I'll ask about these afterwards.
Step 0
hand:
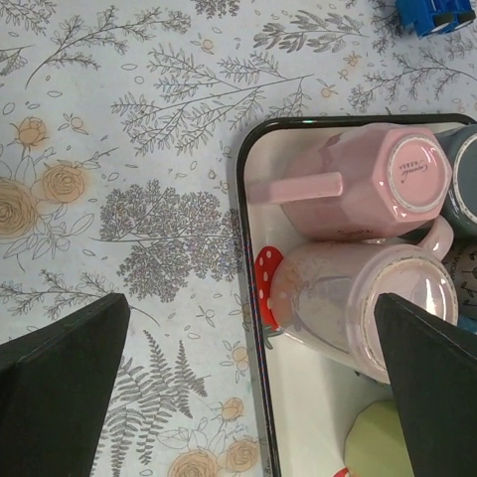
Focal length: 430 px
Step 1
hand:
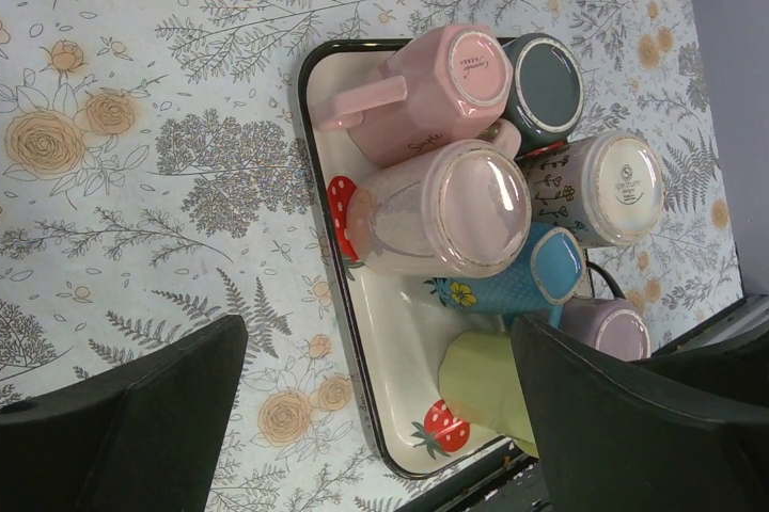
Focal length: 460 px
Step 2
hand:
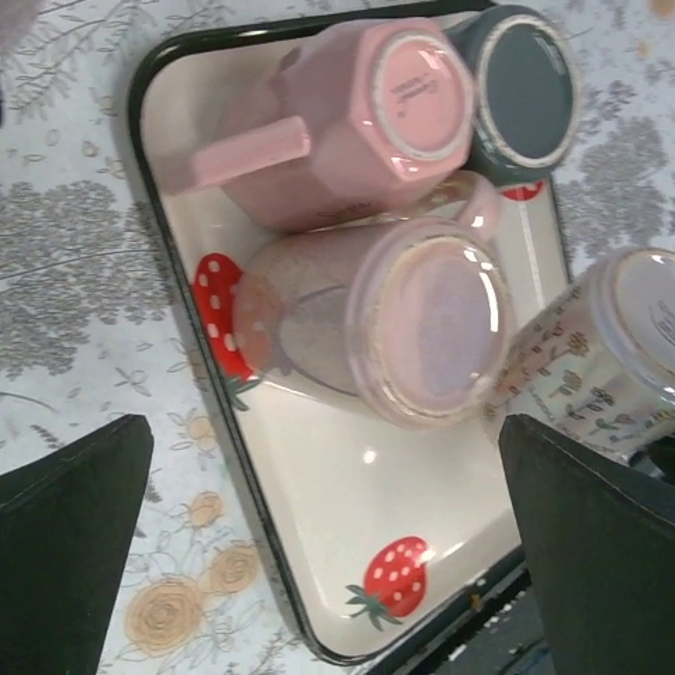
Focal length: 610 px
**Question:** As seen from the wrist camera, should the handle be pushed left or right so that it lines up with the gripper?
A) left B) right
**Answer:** B) right

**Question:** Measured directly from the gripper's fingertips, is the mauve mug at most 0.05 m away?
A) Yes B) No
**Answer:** B) No

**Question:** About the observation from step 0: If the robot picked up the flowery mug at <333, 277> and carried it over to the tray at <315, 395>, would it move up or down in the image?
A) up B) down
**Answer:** B) down

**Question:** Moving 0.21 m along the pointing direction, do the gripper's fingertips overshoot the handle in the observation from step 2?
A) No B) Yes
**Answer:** B) Yes

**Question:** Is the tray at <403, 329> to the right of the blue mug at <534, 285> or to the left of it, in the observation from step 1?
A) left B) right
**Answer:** A) left

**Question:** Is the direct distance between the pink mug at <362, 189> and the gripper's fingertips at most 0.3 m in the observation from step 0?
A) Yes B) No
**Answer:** A) Yes

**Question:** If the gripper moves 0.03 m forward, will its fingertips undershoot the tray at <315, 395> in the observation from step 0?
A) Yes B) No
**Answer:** A) Yes

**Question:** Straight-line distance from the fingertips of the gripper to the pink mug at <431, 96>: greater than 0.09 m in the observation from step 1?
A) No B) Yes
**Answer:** B) Yes

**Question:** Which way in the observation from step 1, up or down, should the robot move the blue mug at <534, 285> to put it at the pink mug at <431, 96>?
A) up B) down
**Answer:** A) up

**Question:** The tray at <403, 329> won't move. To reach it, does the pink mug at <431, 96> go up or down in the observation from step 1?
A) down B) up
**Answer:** A) down

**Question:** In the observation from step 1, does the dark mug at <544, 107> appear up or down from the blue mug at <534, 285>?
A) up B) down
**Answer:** A) up

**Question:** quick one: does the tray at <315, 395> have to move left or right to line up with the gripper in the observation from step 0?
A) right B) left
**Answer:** B) left

